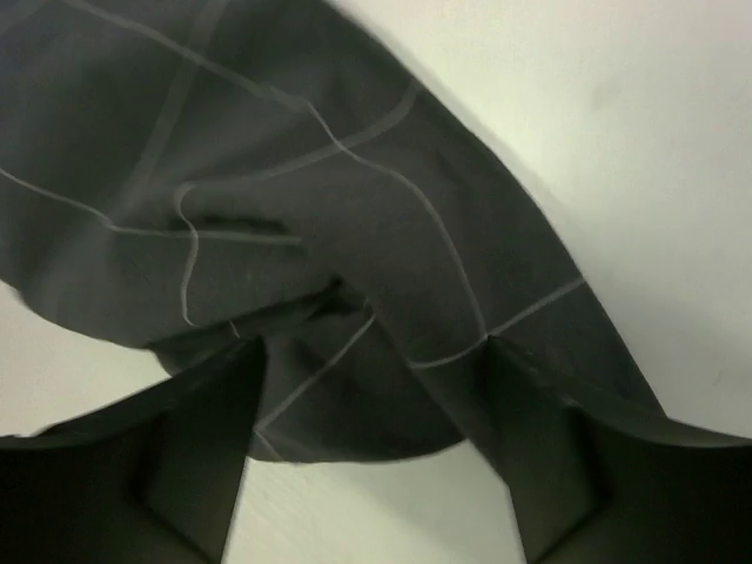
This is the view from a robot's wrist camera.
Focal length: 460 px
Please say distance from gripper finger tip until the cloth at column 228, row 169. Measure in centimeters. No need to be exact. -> Roughly 11cm
